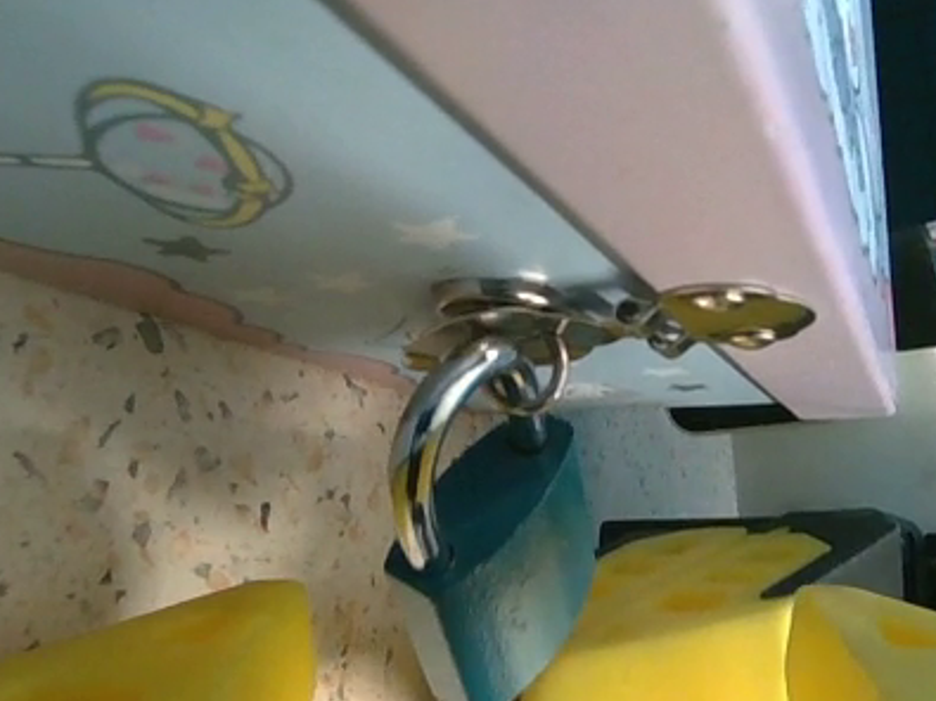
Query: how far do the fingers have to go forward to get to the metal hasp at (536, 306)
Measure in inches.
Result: 0.3 in
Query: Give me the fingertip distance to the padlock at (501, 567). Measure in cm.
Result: 0.9 cm
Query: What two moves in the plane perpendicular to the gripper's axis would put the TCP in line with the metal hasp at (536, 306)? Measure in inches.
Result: 0.1 in left, 1.3 in up
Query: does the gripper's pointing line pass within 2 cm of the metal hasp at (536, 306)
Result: no
